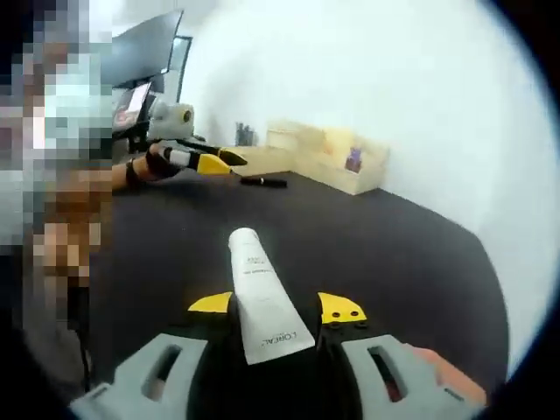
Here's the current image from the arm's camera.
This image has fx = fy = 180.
The camera's distance to the white cosmetic tube at pixel 259,295 comes out to 108 mm.
The camera's distance to pixel 303,185 comes out to 421 mm.
The camera's distance to pixel 420,161 comes out to 423 mm.
The camera's distance to pixel 362,153 comes out to 496 mm.
